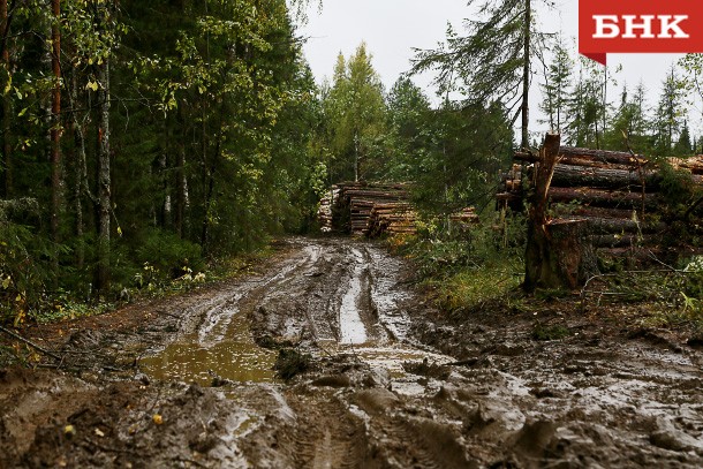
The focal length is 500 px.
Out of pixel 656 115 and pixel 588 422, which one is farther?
pixel 656 115

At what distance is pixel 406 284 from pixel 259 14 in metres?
8.37

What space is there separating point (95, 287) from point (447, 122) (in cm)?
1020

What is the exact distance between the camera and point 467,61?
1472 centimetres

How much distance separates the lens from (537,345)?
18.6ft

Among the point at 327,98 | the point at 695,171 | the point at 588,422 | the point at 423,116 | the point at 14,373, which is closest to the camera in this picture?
the point at 588,422

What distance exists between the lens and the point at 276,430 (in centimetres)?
307

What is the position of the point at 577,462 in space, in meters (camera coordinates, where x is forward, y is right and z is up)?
(2.27, 1.03, -1.04)

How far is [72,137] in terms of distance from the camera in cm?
1088

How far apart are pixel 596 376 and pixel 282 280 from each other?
973 centimetres

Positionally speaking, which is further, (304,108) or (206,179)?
(304,108)

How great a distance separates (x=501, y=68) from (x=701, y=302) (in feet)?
32.7

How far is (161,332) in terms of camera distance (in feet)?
24.8

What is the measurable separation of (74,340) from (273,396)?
3.92 metres

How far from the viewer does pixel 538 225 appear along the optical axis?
779 centimetres

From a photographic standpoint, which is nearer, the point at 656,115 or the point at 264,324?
the point at 264,324

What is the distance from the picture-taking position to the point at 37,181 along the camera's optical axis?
34.2 ft

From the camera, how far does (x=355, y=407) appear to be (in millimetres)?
3555

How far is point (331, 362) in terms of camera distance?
512cm

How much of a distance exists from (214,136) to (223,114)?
0.72 meters

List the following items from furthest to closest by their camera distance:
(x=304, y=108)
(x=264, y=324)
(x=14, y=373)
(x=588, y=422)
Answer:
(x=304, y=108) → (x=264, y=324) → (x=14, y=373) → (x=588, y=422)

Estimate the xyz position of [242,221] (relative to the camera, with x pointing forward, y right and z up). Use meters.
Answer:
(16.75, -3.66, 0.43)

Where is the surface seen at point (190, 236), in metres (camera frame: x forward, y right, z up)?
(16.14, -5.20, -0.07)
